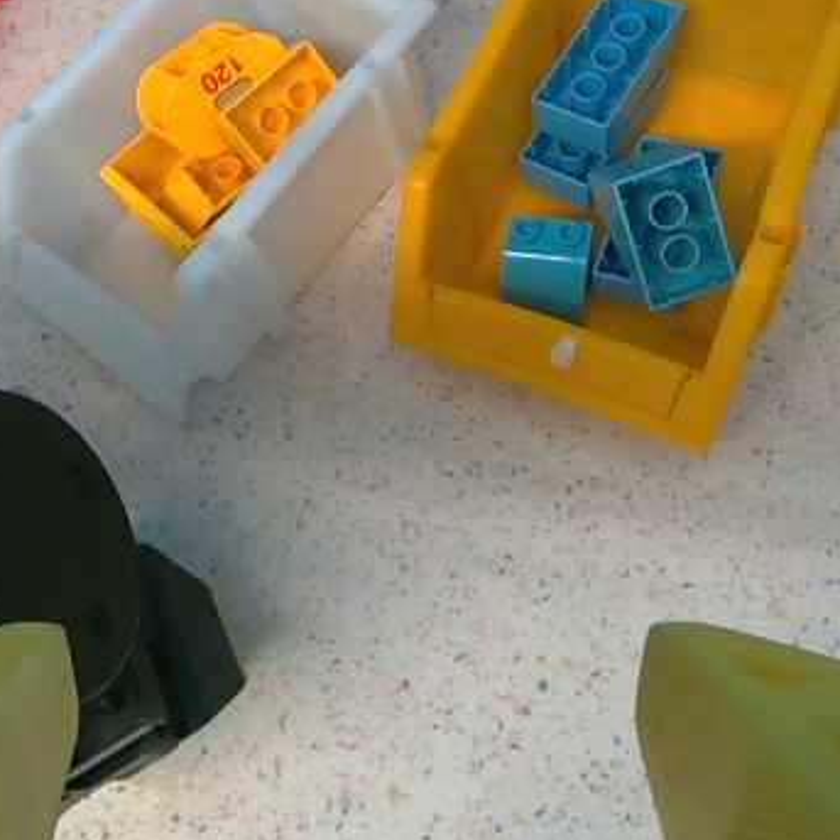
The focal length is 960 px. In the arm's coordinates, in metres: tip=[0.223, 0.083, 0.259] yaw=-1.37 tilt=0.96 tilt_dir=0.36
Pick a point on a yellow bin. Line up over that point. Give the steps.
Yellow bin: at (471, 219)
Spot straight below the gripper: (530, 769)
Gap right in the picture ≈ -0.002 m
Gap up in the picture ≈ 0.190 m
Picture right, in the arm's axes = (cos(yaw), sin(yaw)) = (cos(-1.37), sin(-1.37)) = (0.199, -0.980)
Picture up, in the arm's axes = (-sin(yaw), cos(yaw)) = (0.980, 0.199)
Move = gap right * picture right + gap up * picture up = -0.002 * (0.199, -0.980) + 0.190 * (0.980, 0.199) = (0.186, 0.040) m
Goal = tip + move = (0.223, 0.083) + (0.186, 0.040) = (0.409, 0.123) m
Distance to move = sqrt(0.186^2 + 0.040^2) = 0.190 m
Lined up to begin with (within 0.02 m)? 0.190 >= 0.02, so no
